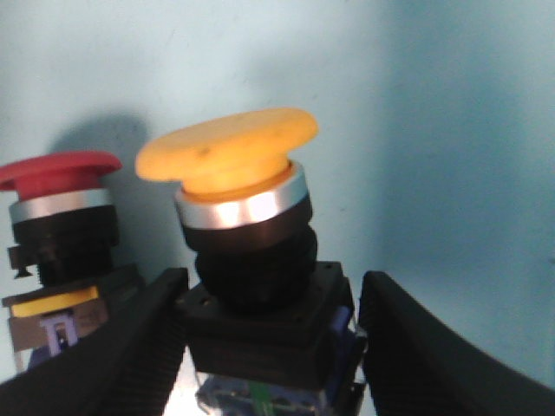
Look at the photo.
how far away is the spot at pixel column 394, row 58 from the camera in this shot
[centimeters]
Roughly 16.1 centimeters from the viewpoint.
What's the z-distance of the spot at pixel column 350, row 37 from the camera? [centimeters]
Roughly 16.1 centimeters from the viewpoint.
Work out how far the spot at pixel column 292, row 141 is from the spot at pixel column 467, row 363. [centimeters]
About 5.1 centimeters.
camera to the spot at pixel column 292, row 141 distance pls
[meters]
0.086 meters, roughly.
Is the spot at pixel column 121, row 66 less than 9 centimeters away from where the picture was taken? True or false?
false
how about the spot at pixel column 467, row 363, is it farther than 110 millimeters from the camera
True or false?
false
